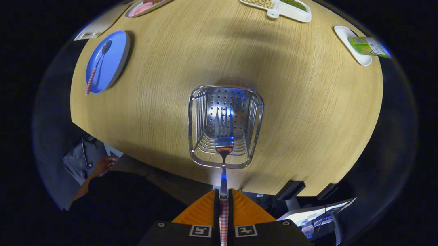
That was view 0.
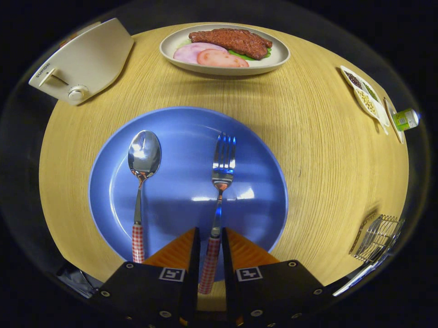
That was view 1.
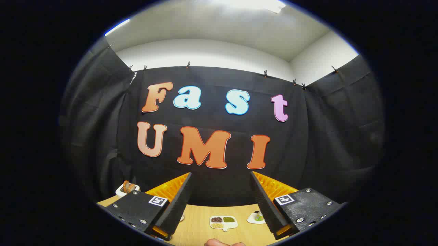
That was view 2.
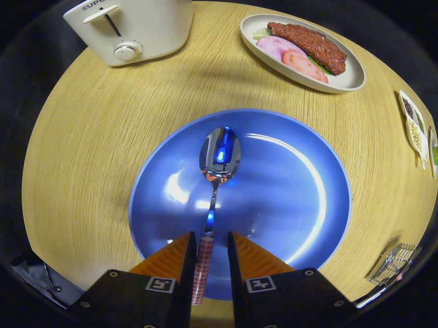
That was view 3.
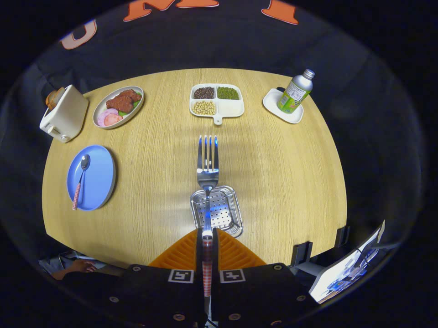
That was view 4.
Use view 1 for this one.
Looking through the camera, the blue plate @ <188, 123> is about 14cm away.
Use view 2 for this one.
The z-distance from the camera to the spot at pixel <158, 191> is 8cm.
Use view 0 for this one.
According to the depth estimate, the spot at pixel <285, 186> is 25cm from the camera.
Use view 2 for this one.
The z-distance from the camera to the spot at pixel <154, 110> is 74cm.
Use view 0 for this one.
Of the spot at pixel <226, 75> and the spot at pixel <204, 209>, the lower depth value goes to the spot at pixel <204, 209>.
